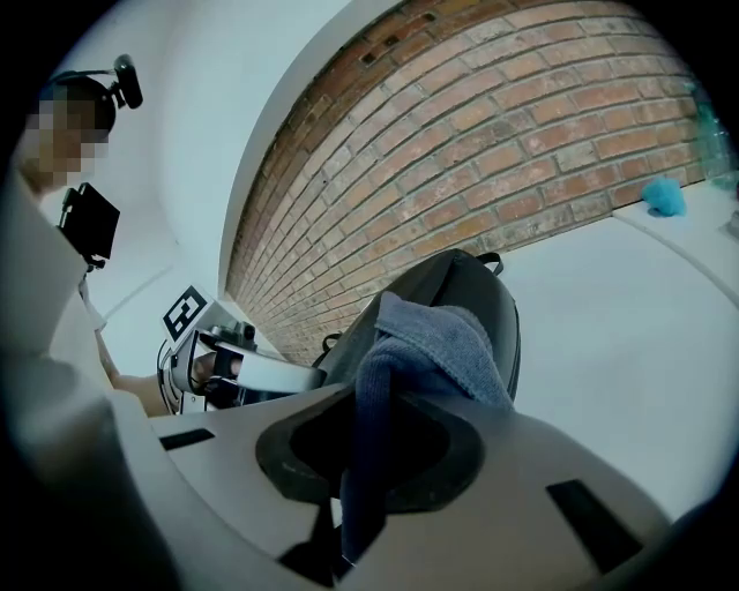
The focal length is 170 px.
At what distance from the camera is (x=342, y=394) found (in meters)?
0.09

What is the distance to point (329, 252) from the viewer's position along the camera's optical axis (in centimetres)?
67.1

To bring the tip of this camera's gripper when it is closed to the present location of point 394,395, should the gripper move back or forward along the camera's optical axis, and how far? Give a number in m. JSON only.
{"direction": "back", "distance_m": 0.018}

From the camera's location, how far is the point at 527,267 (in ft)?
0.96

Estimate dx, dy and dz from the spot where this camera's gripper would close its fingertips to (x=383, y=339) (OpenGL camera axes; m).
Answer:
(0.016, 0.024, -0.003)

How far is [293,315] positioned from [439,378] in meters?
1.21

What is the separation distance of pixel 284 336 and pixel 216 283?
825 mm

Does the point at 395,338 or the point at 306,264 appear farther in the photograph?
the point at 306,264

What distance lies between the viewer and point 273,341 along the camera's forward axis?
184.2 centimetres

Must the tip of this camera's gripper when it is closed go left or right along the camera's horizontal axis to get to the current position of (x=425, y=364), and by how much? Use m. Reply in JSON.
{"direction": "right", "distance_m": 0.039}

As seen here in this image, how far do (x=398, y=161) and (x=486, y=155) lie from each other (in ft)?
0.70

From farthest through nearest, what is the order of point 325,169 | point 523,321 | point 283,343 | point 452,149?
point 283,343 > point 325,169 > point 452,149 > point 523,321

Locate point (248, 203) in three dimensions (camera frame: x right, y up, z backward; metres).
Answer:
(-0.627, 0.472, -0.731)

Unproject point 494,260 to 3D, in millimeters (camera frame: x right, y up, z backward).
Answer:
(302, 84, -366)

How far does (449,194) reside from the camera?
37.7cm

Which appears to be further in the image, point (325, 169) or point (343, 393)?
point (325, 169)

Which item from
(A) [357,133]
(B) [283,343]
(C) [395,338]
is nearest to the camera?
(C) [395,338]

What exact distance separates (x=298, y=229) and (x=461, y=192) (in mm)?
614

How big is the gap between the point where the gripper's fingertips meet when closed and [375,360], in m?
0.02

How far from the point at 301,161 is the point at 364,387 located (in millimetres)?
691

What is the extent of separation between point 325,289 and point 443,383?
77.5 cm

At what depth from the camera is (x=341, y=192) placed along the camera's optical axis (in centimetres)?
50.4

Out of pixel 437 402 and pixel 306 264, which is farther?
pixel 306 264

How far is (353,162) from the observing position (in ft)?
1.41

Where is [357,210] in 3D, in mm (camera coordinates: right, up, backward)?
(-41, 267, -518)

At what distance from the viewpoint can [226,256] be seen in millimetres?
1026

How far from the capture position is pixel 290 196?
1.964 feet
